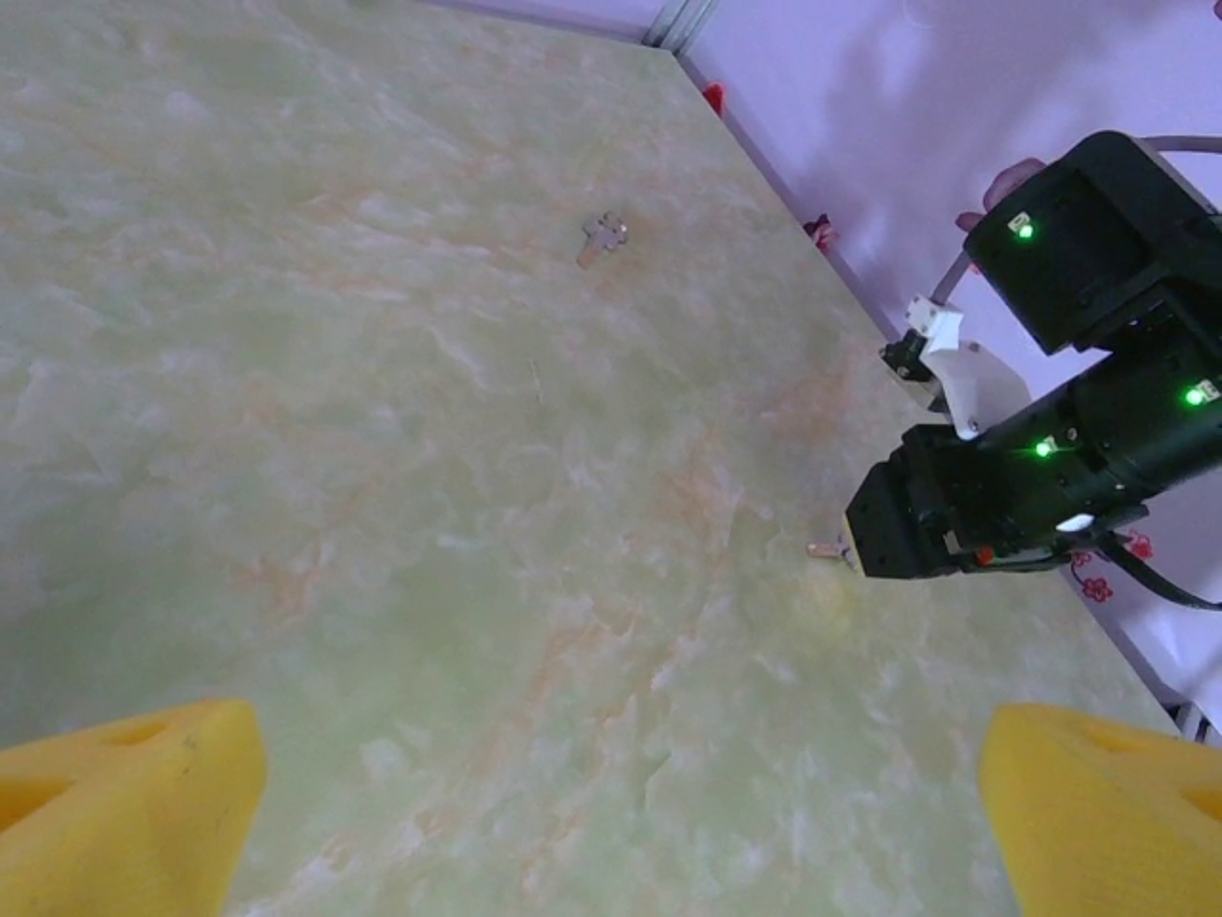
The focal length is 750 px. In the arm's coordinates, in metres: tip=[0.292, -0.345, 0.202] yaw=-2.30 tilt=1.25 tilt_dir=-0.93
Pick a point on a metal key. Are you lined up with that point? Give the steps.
Metal key: pixel (604, 230)
Where the gripper would land if it went straight down: (293, 895)
Error right in the picture ≈ 0.086 m
Error up in the picture ≈ 0.380 m
Picture right, in the arm's axes = (cos(yaw), sin(yaw)) = (cos(-2.30), sin(-2.30)) = (-0.666, -0.746)
Picture up, in the arm's axes = (-sin(yaw), cos(yaw)) = (0.746, -0.666)
Move = error right · picture right + error up · picture up = 0.086 · (-0.666, -0.746) + 0.380 · (0.746, -0.666) = (0.226, -0.317) m
Goal = tip + move = (0.292, -0.345) + (0.226, -0.317) = (0.518, -0.662) m
Distance to move = √(0.226² + (-0.317)²) = 0.389 m
Lined up (within 0.02 m)? 0.389 ≥ 0.02, so no
